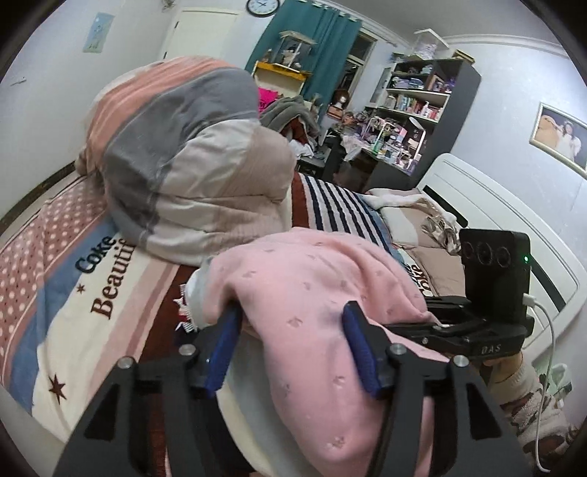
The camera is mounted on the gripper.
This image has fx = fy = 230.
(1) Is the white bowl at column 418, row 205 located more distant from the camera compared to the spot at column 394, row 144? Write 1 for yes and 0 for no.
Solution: I don't see any white bowl in this image.
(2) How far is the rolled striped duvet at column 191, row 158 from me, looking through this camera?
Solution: The rolled striped duvet at column 191, row 158 lies at roughly 0.41 m from the camera.
